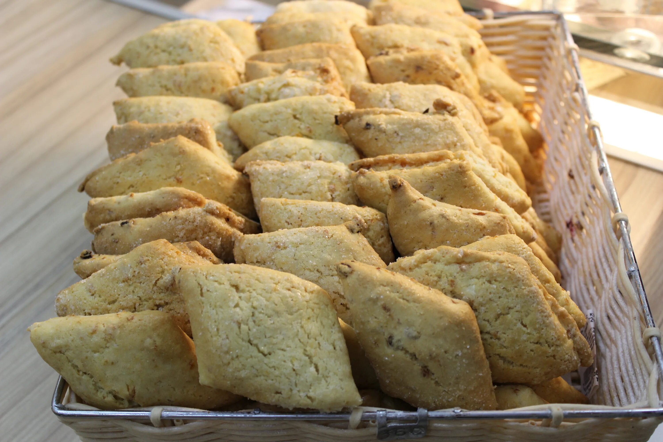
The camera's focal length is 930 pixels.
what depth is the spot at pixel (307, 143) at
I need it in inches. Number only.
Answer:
18
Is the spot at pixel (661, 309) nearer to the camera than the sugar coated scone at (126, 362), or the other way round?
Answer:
sugar coated scone at (126, 362)
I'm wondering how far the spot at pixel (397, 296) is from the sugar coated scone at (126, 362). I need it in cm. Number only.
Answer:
11
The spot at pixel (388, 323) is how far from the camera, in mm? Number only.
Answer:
371
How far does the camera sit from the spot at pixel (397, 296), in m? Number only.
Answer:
0.37
